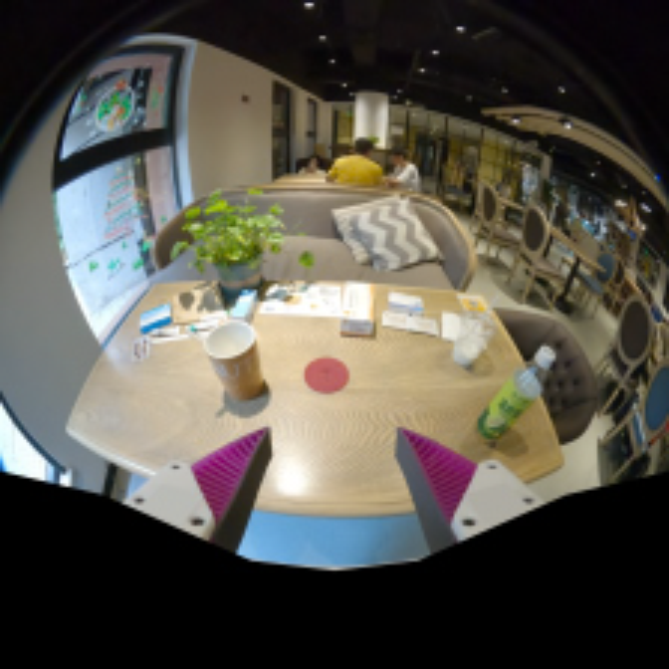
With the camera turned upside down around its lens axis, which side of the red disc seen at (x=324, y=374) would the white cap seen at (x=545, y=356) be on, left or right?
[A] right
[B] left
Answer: B
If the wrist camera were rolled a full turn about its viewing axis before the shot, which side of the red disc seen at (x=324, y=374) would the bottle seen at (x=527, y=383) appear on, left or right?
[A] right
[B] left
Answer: A
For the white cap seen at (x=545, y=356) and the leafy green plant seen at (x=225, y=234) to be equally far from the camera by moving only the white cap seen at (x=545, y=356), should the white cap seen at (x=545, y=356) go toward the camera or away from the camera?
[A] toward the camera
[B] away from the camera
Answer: B
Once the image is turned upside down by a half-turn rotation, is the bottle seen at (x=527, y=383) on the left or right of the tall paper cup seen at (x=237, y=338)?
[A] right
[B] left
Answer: B
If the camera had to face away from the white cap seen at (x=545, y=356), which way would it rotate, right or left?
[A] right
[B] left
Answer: B
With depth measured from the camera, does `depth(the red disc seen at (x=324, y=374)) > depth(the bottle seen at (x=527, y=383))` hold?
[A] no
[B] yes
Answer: B
